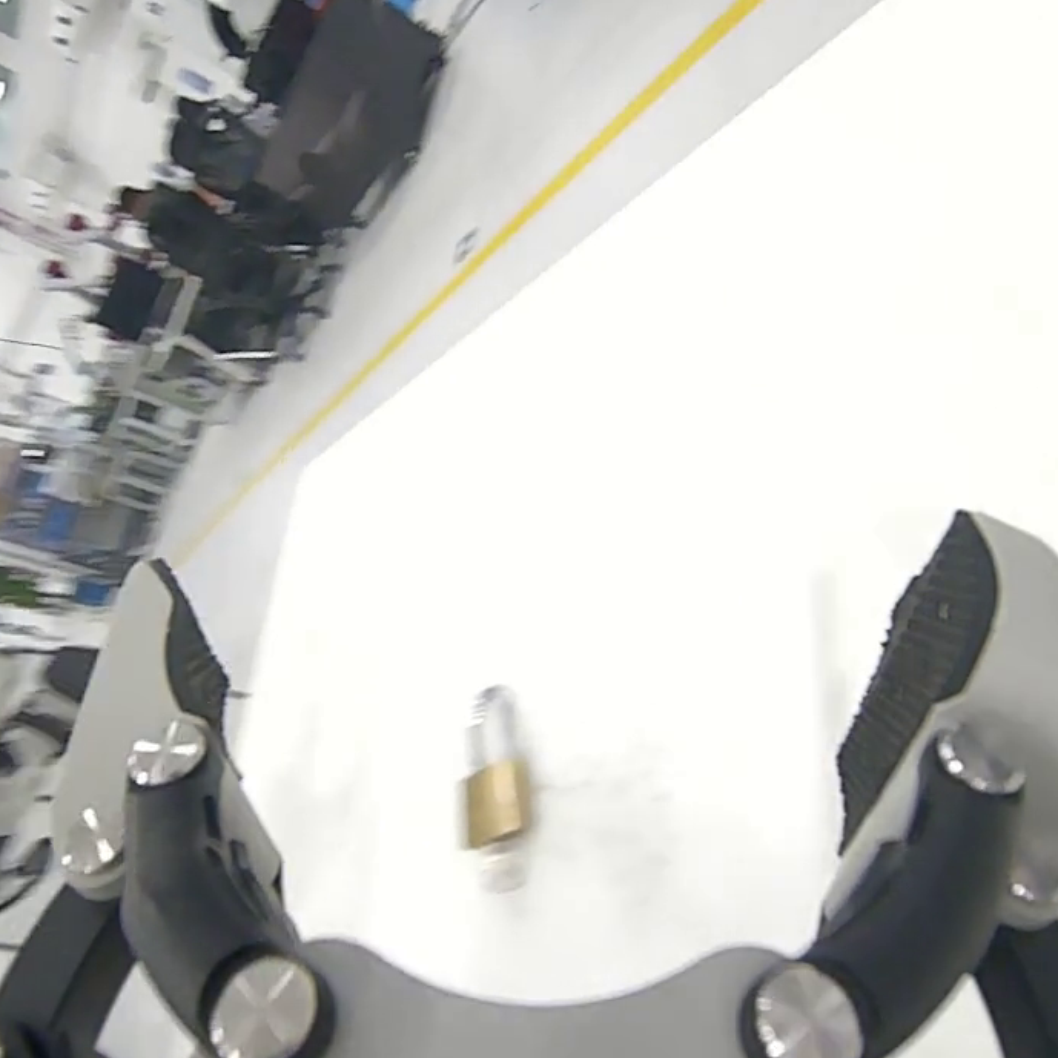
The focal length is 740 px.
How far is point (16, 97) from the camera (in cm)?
530.7
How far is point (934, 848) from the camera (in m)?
0.06
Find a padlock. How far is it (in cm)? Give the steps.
Pixel: (498, 777)
Endpoints: (497, 687), (497, 885)
Span in pixels = 885 - 687 = 198 px
True span: about 9.0 cm
Depth = focal length * true span / span in pixels = 740 * 9.0 / 198 = 33.6 cm
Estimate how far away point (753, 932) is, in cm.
21.9
